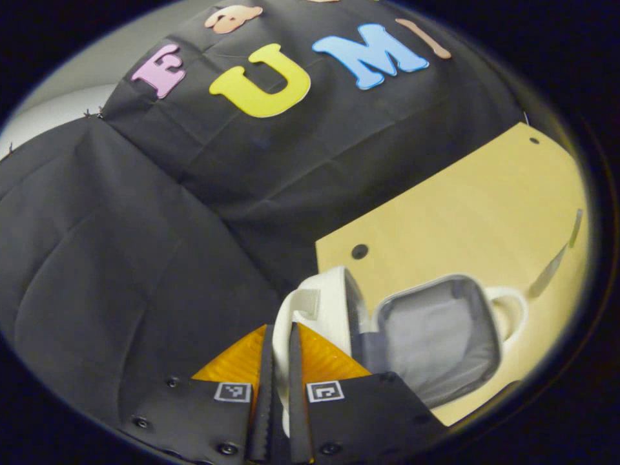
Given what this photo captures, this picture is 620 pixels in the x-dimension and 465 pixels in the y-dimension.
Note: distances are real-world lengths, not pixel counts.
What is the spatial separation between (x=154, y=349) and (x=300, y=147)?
1084mm

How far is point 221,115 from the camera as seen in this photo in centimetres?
75.6

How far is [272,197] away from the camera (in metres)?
1.006

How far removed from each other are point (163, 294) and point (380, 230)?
32.99 inches

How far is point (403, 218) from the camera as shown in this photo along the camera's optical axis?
0.666m

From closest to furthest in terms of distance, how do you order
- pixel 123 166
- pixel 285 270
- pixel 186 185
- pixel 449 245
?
pixel 449 245, pixel 123 166, pixel 186 185, pixel 285 270

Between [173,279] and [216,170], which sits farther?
[216,170]

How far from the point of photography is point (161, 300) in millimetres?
575

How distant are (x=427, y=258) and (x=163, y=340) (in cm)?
89.3

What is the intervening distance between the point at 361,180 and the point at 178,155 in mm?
945

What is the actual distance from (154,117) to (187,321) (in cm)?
117.9

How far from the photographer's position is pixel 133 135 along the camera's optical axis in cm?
74.2

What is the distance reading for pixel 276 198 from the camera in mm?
1008

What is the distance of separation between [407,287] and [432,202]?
351mm

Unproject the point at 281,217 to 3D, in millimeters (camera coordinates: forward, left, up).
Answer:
(1065, 148, 90)

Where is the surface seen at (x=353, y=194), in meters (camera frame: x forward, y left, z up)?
(0.966, -0.213, 0.208)

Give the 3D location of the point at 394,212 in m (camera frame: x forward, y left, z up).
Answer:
(0.712, -0.314, 0.082)

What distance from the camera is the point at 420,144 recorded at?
2.583 feet

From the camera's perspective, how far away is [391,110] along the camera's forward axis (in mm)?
710

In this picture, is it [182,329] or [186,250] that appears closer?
[182,329]

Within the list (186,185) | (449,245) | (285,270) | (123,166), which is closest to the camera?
(449,245)

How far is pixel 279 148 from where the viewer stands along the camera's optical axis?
2.833ft

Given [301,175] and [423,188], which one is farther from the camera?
[301,175]
